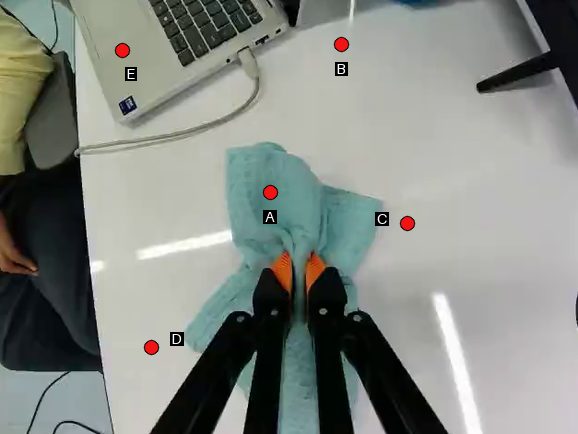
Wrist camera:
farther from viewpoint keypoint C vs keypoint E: keypoint E
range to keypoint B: 24.2 cm
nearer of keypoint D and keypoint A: keypoint A
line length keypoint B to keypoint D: 37.0 cm
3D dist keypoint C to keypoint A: 13.4 cm
